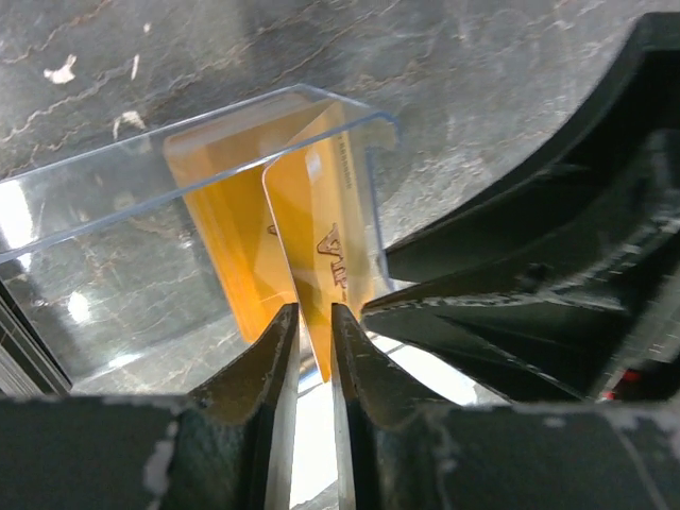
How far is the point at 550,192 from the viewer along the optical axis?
0.471ft

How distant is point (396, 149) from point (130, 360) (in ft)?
0.510

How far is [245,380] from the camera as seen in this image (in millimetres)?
84

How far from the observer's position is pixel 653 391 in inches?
4.95

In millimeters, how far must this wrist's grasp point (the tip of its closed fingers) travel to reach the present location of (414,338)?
44

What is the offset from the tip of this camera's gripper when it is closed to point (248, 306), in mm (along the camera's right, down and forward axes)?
(-27, 1, 28)

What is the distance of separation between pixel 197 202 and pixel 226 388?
87 millimetres

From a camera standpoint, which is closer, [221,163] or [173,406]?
[173,406]

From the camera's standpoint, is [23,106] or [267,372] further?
[23,106]

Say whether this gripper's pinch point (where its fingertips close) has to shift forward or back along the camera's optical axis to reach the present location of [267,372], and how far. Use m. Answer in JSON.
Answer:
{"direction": "back", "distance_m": 0.060}

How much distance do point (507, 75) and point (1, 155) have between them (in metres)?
0.216

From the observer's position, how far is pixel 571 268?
106mm

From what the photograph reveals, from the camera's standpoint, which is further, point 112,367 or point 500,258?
point 112,367

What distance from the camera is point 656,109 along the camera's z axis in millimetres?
120

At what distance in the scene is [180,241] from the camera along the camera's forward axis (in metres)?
0.188

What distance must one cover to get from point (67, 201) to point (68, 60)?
0.156 feet

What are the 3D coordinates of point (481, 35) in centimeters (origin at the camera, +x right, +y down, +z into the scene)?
(6.4, -9.9, 21.0)

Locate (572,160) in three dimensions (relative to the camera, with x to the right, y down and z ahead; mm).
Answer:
(66, -27, 134)

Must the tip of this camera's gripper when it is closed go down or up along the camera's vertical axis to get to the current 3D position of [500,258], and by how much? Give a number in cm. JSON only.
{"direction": "up", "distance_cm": 1.8}

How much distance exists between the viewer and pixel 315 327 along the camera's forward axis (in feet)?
0.522

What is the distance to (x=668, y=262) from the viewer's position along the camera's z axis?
9.2 centimetres

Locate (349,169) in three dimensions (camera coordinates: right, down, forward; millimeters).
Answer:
(3, -29, 157)

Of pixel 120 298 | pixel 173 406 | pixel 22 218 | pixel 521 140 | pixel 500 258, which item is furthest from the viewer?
pixel 521 140

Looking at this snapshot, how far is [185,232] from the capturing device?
0.187m

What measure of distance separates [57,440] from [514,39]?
0.242 metres

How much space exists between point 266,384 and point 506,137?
0.680 feet

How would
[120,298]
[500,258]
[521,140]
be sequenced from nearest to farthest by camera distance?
[500,258], [120,298], [521,140]
